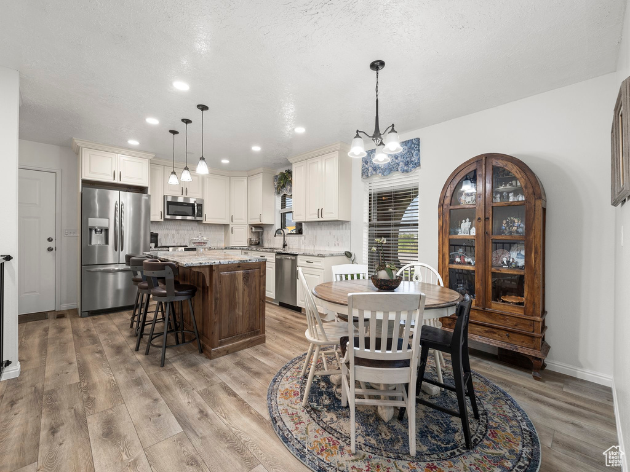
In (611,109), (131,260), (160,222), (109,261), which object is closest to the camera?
(611,109)

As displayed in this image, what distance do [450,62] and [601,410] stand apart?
2.77m

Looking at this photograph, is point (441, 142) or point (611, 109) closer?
point (611, 109)

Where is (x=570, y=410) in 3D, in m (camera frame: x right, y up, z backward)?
(1.78, -1.22, -1.98)

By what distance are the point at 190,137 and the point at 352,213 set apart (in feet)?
8.53

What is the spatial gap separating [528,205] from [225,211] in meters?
5.21

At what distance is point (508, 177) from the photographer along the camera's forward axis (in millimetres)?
2586

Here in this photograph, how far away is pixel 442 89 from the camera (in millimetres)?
2631

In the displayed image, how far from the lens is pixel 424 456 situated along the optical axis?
1.54 meters

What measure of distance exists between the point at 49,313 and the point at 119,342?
2.16 metres

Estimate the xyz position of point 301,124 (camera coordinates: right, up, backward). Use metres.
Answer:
(-0.16, 1.38, -3.50)

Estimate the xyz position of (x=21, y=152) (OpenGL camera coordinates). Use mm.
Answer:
(-4279, 1223, -4125)

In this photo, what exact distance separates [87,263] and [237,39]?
3.94 metres

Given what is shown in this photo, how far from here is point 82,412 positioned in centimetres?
192

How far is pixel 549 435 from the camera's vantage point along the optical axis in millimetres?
1730

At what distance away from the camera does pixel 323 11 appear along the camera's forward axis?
1.73 meters

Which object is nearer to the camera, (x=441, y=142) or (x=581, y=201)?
(x=581, y=201)

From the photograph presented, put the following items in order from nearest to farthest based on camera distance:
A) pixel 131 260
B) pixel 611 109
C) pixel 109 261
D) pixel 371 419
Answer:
pixel 371 419, pixel 611 109, pixel 131 260, pixel 109 261

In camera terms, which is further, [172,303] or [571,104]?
[172,303]

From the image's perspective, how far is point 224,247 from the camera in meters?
5.96

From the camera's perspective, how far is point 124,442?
164 centimetres

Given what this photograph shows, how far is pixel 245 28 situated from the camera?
1.89 m

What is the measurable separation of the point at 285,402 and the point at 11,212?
2744 mm
